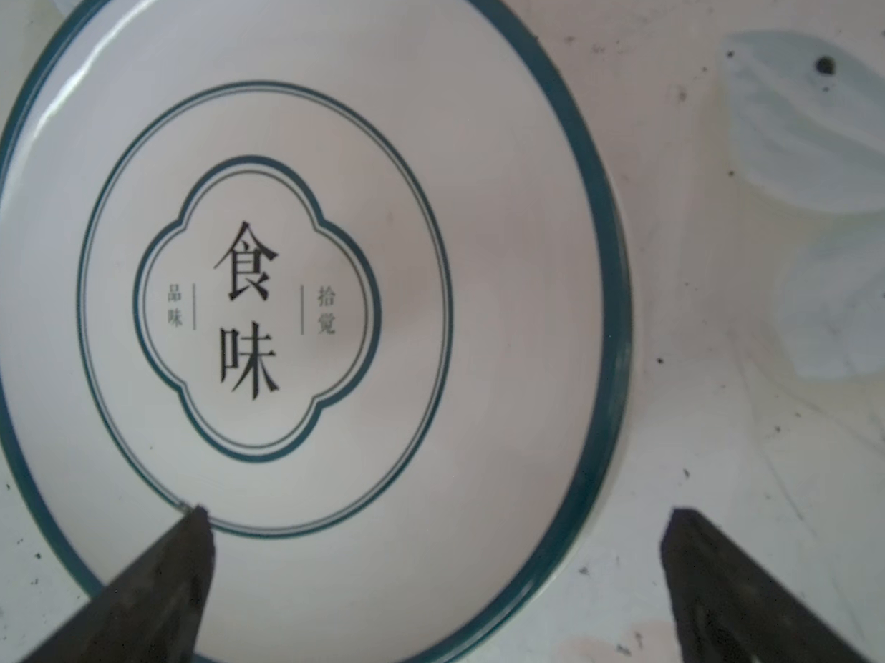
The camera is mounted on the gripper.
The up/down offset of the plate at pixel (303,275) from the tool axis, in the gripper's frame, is 0.025 metres up.
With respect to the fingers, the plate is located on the left.
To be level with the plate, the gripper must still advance 0.056 metres.
